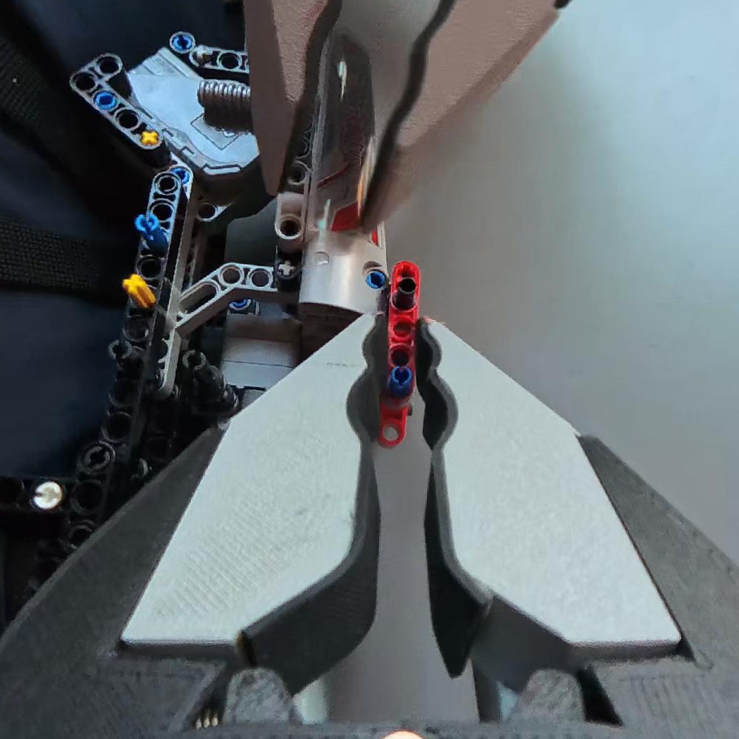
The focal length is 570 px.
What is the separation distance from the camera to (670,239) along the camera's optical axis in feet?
0.570

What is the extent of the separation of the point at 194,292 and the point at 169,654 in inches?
4.22

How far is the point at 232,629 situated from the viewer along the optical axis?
0.214ft

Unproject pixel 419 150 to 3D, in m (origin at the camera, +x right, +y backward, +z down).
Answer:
(0.012, -0.134, -0.051)

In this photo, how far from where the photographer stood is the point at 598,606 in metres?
0.066

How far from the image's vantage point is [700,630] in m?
0.063

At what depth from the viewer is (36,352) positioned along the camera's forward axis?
0.510 feet

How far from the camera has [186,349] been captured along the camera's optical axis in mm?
153

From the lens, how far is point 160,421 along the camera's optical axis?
145 millimetres

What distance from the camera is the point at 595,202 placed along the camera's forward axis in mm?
184

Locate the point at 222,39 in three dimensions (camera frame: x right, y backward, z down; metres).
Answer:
(-0.065, -0.265, -0.149)

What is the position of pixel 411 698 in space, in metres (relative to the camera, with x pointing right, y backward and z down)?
(0.012, -0.156, 0.092)

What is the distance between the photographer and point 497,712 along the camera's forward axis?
147mm
